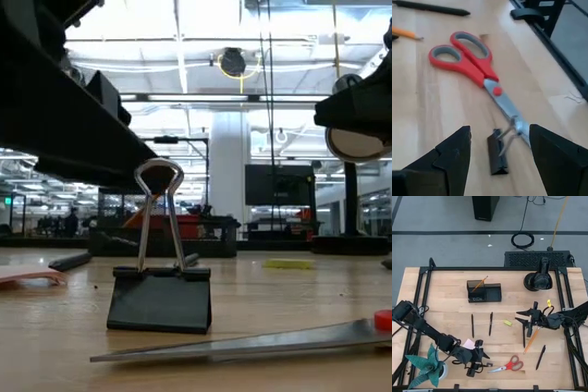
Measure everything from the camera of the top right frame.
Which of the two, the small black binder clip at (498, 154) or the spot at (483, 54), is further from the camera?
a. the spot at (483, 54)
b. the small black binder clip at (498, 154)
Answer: a
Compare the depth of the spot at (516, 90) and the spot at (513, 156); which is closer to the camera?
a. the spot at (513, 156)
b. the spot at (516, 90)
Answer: a
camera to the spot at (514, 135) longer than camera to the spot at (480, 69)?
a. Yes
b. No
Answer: b
